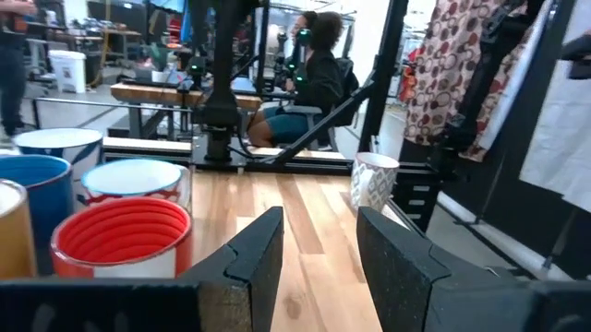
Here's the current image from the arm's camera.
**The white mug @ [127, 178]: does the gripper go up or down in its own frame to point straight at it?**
down

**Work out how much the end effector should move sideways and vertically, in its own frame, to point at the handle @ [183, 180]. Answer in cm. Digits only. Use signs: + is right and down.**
-12.8, 6.1

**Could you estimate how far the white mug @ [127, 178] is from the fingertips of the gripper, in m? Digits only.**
0.240

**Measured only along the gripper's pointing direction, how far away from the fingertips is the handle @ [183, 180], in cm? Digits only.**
18.8

